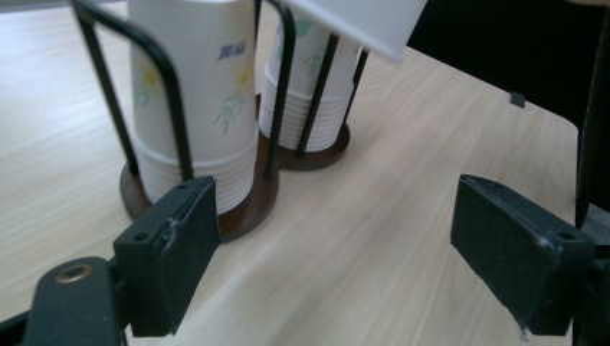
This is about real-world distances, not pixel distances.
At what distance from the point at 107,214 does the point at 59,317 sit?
16.9 cm

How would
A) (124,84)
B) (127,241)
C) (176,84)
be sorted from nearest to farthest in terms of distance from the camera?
(127,241) < (176,84) < (124,84)

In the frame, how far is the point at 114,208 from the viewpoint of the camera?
200 mm

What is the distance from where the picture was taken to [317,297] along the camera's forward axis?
18.5cm

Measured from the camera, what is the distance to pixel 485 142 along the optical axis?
0.366 metres

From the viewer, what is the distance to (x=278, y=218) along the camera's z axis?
0.221m

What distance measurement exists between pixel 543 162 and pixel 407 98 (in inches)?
6.83

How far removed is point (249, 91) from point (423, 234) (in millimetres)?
169

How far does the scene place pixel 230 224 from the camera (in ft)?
0.642

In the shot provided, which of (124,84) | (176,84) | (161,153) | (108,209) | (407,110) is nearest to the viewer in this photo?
(176,84)

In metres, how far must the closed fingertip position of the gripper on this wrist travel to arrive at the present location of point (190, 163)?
0.076

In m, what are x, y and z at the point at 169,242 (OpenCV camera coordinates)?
(-0.028, 0.015, 0.065)

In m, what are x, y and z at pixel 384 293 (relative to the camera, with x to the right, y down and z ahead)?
(0.051, 0.076, 0.196)

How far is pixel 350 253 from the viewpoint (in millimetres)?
213

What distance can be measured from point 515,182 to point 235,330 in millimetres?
307

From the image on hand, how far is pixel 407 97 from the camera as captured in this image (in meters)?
0.405

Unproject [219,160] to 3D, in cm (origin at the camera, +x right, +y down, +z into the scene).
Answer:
(-4.5, -0.6, 16.7)

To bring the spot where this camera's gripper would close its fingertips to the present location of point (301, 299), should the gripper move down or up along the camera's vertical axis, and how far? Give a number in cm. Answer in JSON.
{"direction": "down", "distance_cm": 6.8}

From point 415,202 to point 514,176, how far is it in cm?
14.6

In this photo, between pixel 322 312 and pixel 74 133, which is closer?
pixel 322 312

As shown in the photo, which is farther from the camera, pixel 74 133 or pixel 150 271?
pixel 74 133

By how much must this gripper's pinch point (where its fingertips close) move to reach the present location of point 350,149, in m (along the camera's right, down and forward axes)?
(0.034, -0.029, 0.184)

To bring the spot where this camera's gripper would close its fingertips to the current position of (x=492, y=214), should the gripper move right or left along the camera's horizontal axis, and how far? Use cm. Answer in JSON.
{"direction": "right", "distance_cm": 3.6}

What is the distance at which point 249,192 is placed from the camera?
217 millimetres

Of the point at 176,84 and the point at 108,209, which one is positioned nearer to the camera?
the point at 176,84

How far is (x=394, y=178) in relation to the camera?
0.280 meters

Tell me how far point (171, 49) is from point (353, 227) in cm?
16.4
